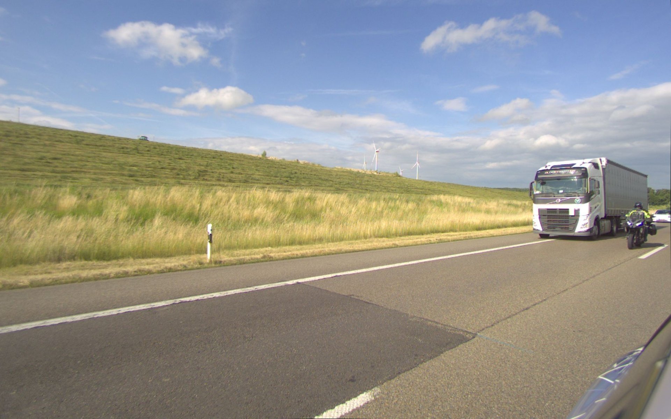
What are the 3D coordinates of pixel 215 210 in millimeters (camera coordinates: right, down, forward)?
(-6864, 292, 20624)

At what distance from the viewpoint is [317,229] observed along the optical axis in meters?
17.5

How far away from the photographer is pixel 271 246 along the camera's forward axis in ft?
44.0

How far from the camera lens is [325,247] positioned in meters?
12.7

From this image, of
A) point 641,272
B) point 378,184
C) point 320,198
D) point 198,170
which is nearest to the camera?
point 641,272

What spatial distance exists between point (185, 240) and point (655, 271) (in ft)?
42.6

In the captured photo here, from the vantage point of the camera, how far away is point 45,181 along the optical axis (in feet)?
78.7

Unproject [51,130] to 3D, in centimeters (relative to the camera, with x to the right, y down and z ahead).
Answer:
(-4695, -1211, 5819)

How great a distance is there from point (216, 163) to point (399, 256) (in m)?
44.7

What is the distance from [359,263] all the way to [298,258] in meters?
2.03

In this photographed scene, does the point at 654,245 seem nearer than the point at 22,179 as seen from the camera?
Yes

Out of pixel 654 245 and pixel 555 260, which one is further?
pixel 654 245

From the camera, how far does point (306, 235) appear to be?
15374 millimetres

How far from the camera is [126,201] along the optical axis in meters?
20.4

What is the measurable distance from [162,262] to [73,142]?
47.8 meters

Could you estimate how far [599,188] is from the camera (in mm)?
15686

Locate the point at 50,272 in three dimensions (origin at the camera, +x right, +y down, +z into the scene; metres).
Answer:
(-6.52, 1.51, 8.05)

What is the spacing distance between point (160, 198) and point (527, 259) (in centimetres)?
1854

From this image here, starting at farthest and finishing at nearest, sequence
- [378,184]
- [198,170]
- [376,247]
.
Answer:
[378,184] > [198,170] > [376,247]

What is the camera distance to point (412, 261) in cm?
951

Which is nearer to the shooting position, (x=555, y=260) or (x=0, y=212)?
(x=555, y=260)

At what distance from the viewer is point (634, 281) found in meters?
6.92

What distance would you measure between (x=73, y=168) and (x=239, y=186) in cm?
1402
